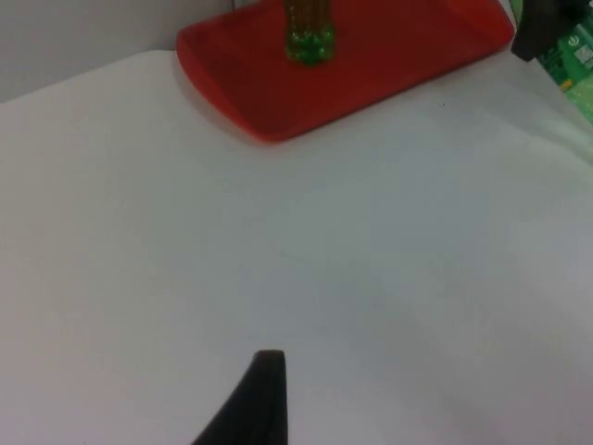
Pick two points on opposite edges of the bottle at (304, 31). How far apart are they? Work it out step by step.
Actual size ~ 5.7 cm
Endpoints: (286, 32), (334, 31)
Size in the image = sqrt((334 - 286)**2 + (32 - 31)**2) = 48 px
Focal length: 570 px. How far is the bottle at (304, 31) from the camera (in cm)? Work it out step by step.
Depth = focal length * actual size / size in the image = 570 * 5.7 / 48 = 67.7 cm
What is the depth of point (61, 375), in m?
0.45
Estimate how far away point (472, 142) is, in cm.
58.9
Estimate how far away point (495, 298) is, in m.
0.47
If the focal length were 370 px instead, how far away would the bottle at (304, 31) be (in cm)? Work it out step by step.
Depth = focal length * actual size / size in the image = 370 * 5.7 / 48 = 43.9 cm
